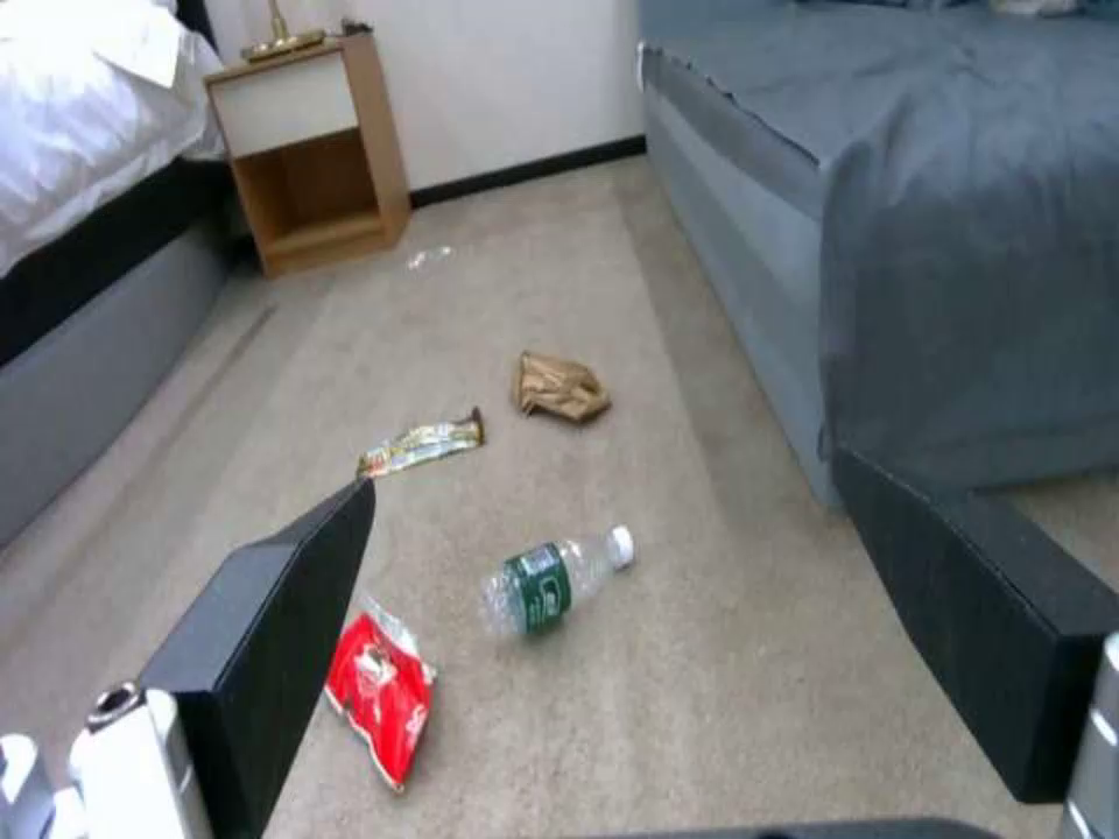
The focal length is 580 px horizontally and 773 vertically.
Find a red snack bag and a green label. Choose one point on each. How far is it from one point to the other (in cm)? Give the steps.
Red snack bag: at (379, 679), depth ≈ 55.9 cm
Green label: at (537, 569), depth ≈ 59.0 cm
Difference across the image ≈ 17.1 cm
Depth difference = 59.0 - 55.9 = 3.1 cm
Straight-line distance = √(difference across the image² + depth difference²) = √(17.1² + 3.1²) = 17.4 cm
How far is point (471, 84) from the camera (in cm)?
183.3
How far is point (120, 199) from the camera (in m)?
1.271
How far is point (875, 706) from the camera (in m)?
0.497
